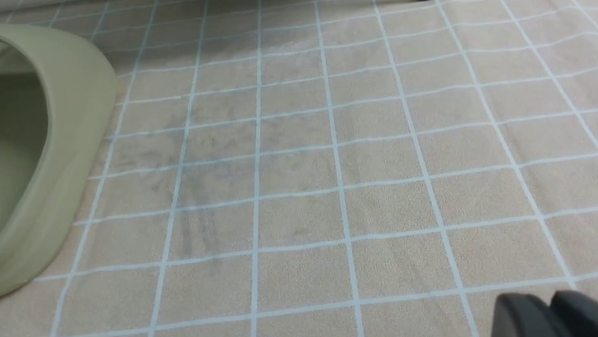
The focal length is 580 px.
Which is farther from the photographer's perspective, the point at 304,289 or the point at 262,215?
the point at 262,215

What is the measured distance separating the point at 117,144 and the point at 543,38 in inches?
11.83

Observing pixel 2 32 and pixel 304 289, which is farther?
pixel 2 32

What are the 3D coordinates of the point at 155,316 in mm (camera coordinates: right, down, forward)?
(-69, 71, 280)

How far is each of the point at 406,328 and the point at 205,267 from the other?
4.21 inches

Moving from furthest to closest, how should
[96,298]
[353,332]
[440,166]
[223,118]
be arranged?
[223,118], [440,166], [96,298], [353,332]

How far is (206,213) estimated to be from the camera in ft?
1.080

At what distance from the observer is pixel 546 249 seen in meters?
0.278

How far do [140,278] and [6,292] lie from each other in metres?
0.067

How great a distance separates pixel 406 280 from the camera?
275mm

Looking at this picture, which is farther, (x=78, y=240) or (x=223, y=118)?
(x=223, y=118)

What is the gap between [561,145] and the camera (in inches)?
12.99

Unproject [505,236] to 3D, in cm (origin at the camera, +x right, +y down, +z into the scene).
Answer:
(10.2, 3.3, 28.7)

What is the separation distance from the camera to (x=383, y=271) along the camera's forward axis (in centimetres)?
28.1

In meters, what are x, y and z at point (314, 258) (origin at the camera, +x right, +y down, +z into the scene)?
(0.008, 0.045, 0.294)

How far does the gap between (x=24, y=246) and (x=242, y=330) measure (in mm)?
121

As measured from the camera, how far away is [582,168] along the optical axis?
31.4 cm

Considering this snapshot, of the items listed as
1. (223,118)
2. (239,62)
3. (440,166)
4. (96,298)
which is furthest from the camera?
(239,62)

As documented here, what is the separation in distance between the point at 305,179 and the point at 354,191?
31 millimetres

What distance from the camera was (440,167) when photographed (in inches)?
13.03

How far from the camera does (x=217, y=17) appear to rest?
512 millimetres

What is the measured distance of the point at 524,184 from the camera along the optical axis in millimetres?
311

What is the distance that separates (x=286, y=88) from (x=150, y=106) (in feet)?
0.318
